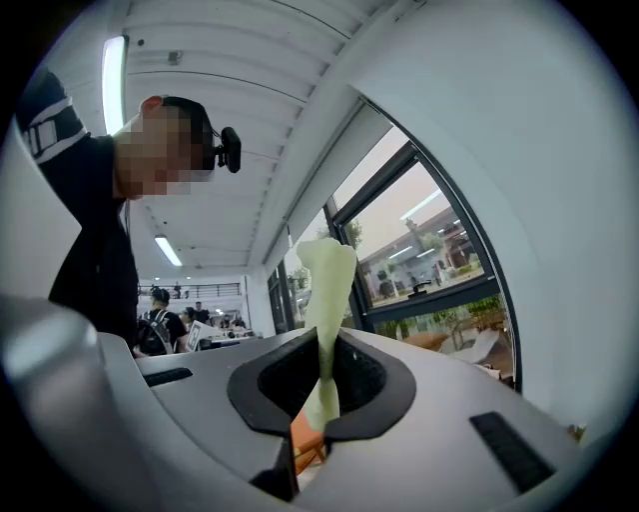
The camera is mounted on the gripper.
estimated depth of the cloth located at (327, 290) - 0.1 meters
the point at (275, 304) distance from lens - 3.0 meters
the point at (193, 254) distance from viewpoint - 2.7 meters
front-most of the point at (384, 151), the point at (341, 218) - the point at (384, 151)
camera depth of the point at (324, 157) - 1.3 meters
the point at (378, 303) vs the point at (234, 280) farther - the point at (234, 280)
